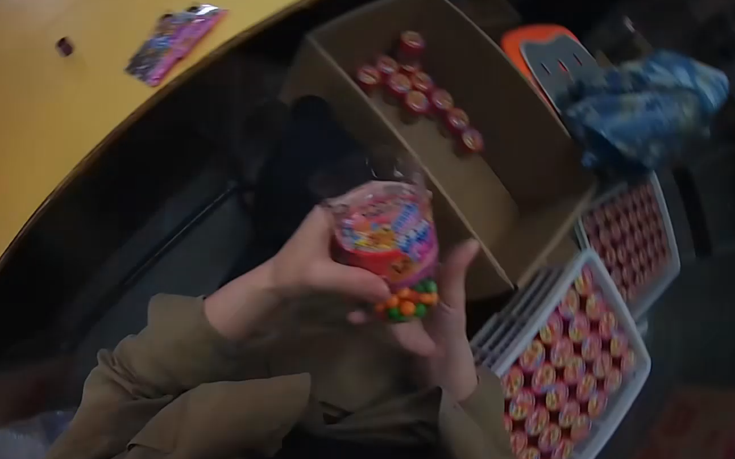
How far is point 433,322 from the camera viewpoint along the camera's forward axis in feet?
0.949

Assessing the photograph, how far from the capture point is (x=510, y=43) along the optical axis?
0.785 metres

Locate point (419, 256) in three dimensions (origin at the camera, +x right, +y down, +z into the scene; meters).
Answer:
(0.033, 0.017, 0.221)

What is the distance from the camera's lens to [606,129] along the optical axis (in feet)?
1.849

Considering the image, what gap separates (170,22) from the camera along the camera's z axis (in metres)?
0.387

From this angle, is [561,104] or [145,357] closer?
[145,357]

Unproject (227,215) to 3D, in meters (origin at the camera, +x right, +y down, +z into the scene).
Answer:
(-0.388, -0.043, 0.922)

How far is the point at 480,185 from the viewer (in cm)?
94.0

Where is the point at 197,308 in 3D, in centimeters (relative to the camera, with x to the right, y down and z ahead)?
(-15.3, 7.2, 28.6)

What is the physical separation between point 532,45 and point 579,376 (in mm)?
828

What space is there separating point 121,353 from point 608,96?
89.1 centimetres

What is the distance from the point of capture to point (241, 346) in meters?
0.321

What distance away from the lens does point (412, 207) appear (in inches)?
8.02

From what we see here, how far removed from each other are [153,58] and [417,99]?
661 millimetres

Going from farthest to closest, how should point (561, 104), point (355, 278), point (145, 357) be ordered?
point (561, 104) → point (145, 357) → point (355, 278)

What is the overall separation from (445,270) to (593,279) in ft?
1.902

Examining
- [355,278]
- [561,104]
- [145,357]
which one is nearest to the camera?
[355,278]

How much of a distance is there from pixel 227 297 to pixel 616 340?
80.6cm

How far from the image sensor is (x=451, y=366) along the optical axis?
11.98 inches

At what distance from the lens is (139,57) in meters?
0.368

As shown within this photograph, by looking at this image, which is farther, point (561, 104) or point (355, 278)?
point (561, 104)

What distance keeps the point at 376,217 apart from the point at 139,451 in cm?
19.5
